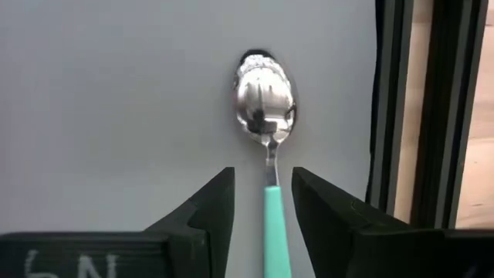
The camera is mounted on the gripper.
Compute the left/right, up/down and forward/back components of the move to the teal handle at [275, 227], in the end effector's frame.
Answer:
1.0 centimetres to the right; 6.1 centimetres down; 4.0 centimetres forward
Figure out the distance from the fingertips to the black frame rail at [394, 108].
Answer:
12.0 centimetres
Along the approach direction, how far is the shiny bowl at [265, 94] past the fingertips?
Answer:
6.0 centimetres
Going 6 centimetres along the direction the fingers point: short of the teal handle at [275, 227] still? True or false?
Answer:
false
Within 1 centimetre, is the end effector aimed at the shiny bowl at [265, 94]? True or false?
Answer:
false
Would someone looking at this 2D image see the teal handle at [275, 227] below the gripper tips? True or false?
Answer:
true
